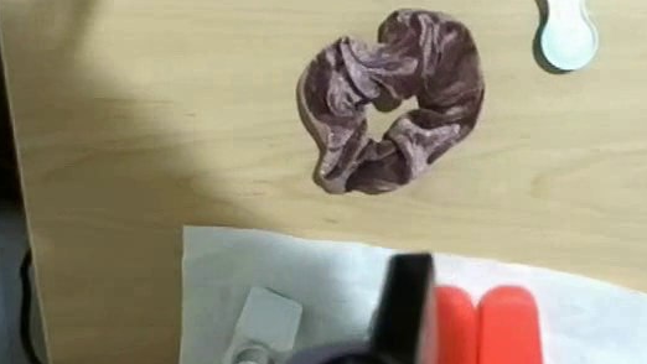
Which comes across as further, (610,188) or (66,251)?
(66,251)

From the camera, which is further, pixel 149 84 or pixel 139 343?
pixel 139 343

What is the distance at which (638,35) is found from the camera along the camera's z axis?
467mm

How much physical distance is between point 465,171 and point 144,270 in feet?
0.617

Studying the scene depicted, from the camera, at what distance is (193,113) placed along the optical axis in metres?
0.508

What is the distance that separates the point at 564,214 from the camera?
50.5 cm

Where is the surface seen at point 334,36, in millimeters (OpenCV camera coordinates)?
(7, -76, 486)

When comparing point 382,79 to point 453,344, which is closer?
point 382,79

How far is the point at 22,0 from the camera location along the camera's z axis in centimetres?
49.6

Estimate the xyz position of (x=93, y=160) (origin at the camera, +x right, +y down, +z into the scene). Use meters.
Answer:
(-0.119, -0.011, 0.521)

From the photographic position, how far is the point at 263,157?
0.512m

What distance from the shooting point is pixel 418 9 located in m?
0.476

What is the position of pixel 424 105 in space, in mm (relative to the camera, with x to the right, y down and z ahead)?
(53, -40, 477)

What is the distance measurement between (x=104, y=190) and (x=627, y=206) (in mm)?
288

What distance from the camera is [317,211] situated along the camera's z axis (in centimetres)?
51.9

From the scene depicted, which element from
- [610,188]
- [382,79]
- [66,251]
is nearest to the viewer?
[382,79]

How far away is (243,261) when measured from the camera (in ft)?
1.741

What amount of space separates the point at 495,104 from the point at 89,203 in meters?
0.226

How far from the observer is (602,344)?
20.69 inches

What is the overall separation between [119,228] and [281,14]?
0.151 m

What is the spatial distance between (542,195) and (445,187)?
55 millimetres

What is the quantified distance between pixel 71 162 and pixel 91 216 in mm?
31

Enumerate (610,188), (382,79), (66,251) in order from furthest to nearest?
(66,251)
(610,188)
(382,79)
